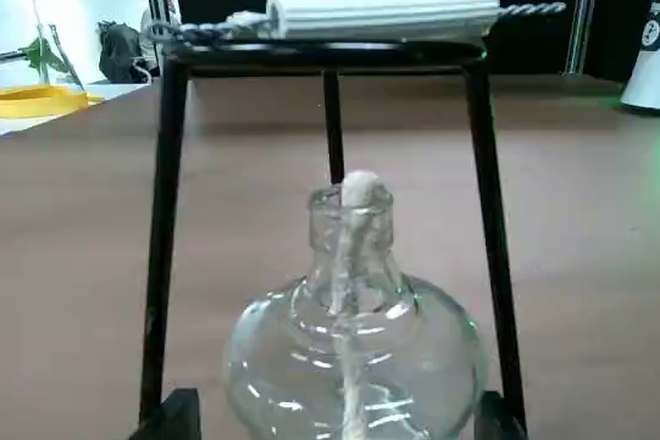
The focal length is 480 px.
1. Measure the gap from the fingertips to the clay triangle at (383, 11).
0.115 m
